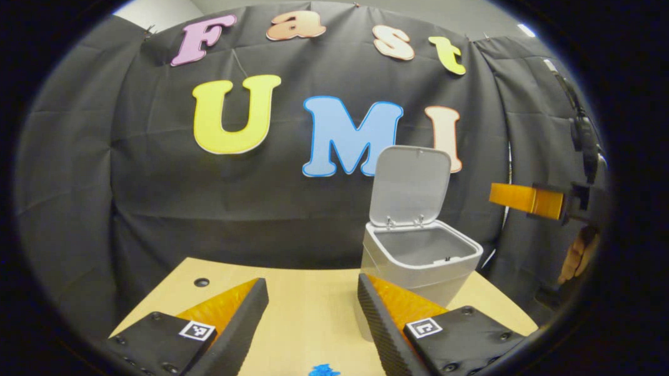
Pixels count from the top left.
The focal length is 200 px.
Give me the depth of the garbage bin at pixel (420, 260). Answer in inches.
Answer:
Around 18.4 in.
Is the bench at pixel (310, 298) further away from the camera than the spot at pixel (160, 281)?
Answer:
No.
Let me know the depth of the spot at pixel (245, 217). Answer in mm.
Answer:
Around 661 mm.
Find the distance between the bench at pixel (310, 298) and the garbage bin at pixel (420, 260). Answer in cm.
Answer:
Around 33.6 cm.
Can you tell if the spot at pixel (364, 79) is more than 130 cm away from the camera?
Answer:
No.
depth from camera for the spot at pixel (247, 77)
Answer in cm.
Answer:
Around 59.1 cm.
